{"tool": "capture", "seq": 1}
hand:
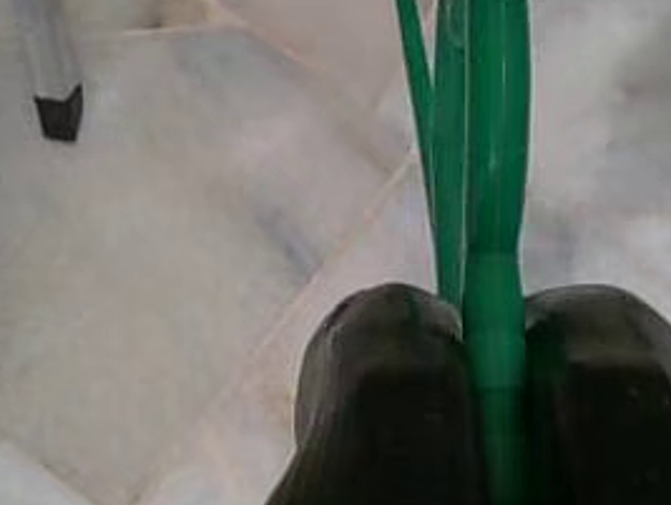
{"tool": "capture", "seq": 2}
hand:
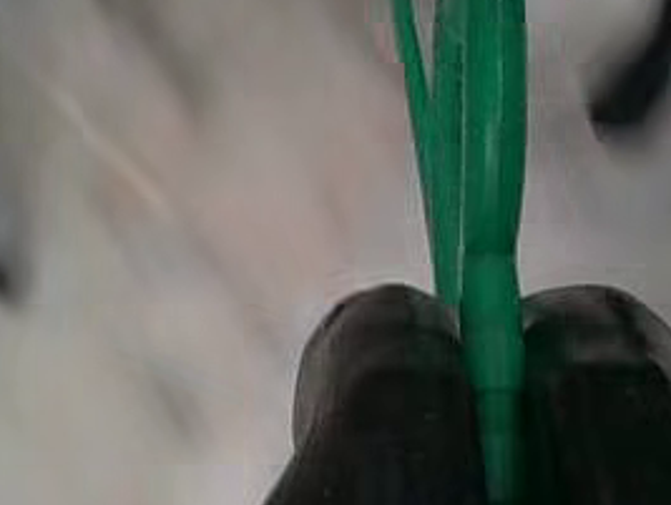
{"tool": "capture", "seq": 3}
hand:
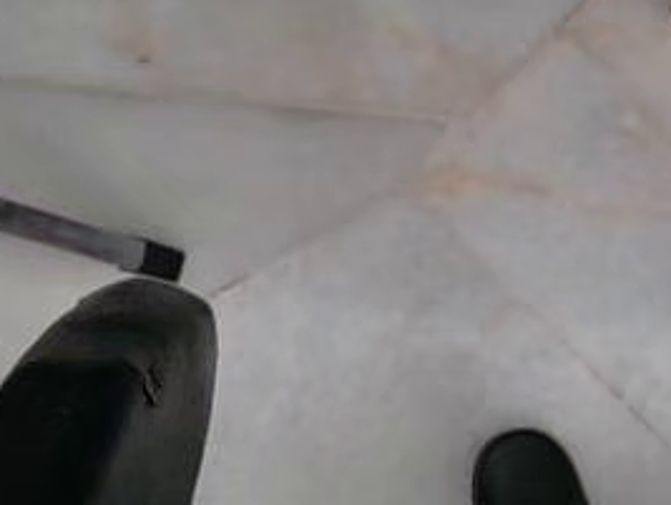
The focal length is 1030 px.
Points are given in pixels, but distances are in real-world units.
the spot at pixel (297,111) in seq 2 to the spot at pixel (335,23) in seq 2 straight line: 3 inches
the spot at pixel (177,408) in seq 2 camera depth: 28 inches
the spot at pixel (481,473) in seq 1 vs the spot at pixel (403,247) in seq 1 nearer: The spot at pixel (481,473) in seq 1
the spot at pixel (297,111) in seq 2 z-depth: 31 inches
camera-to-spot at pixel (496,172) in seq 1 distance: 4 inches
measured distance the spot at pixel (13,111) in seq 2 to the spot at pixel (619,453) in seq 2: 32 inches
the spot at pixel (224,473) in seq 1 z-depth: 25 inches
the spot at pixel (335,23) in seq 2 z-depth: 32 inches
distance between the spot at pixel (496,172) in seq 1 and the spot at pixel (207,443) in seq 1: 23 inches
